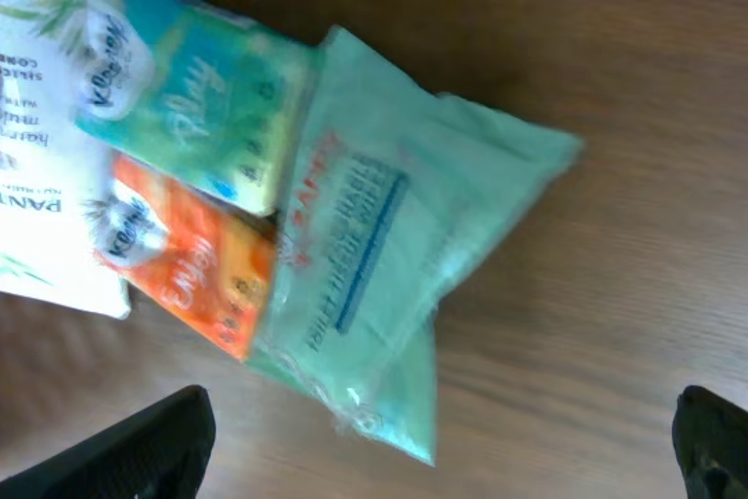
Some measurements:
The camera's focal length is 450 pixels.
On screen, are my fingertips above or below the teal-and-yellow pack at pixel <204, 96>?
below
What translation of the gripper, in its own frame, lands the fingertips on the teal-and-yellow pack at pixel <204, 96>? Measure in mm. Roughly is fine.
71 left, then 57 up, then 71 forward
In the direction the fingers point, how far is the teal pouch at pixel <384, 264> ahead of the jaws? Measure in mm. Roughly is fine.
42
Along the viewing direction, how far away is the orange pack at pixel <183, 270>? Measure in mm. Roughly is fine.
164
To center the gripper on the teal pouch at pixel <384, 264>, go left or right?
left
